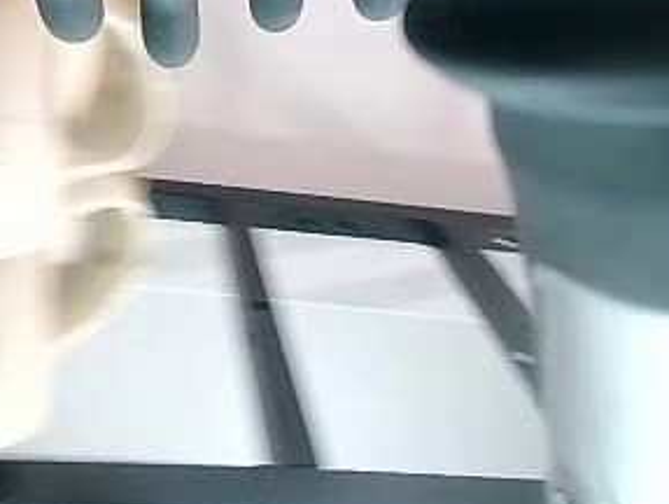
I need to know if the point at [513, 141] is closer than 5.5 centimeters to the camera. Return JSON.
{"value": false}
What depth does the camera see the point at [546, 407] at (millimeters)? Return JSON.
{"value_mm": 97}
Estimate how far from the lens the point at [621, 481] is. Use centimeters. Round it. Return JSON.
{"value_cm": 10}
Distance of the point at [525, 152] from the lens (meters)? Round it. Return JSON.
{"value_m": 0.07}
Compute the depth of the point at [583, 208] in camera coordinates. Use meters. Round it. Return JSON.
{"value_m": 0.07}
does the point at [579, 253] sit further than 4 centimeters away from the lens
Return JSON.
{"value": true}
